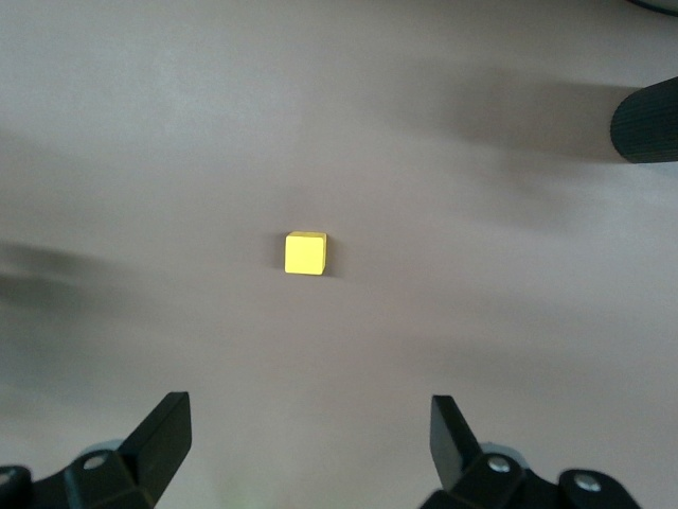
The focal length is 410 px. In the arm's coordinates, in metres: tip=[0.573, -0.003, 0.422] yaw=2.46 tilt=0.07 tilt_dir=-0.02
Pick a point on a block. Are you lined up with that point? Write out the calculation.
Block: at (305, 253)
Where the gripper would land: (347, 250)
Error right in the picture ≈ -0.054 m
Error up in the picture ≈ 0.003 m
Picture right, in the arm's axes = (cos(yaw), sin(yaw)) = (cos(2.46), sin(2.46)) = (-0.777, 0.630)
Picture up, in the arm's axes = (-sin(yaw), cos(yaw)) = (-0.630, -0.777)
Move = error right × picture right + error up × picture up = -0.054 × (-0.777, 0.630) + 0.003 × (-0.630, -0.777) = (0.040, -0.036) m
New position = tip + move = (0.573, -0.003) + (0.040, -0.036) = (0.613, -0.039) m
Distance to move = √(0.040² + (-0.036)²) = 0.054 m
Lined up (within 0.02 m)? 0.054 ≥ 0.02, so no
